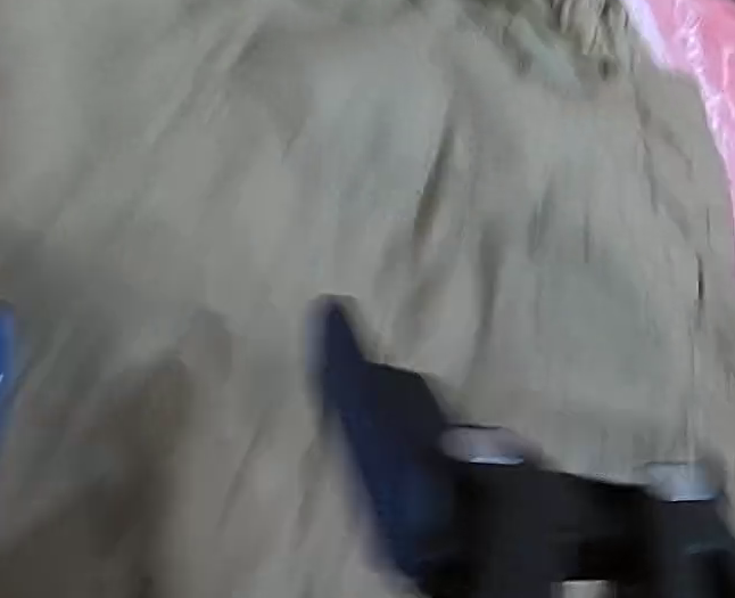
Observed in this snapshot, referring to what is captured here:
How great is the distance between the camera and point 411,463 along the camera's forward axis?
0.087m

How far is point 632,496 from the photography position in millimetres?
85

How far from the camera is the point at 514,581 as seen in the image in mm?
69

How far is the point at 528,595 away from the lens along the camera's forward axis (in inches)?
2.63

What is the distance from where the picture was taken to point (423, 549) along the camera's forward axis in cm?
7.8

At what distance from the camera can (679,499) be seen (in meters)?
0.082

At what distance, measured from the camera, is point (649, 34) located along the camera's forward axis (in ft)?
1.849

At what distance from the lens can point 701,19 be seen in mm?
700
